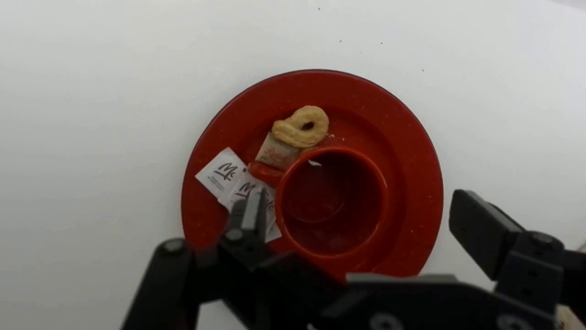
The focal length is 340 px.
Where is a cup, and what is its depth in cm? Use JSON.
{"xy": [330, 186], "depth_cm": 34.1}
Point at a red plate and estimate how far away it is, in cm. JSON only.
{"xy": [375, 125], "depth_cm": 32.9}
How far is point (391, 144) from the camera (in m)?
0.33
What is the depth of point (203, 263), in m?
0.11
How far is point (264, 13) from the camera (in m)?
0.32
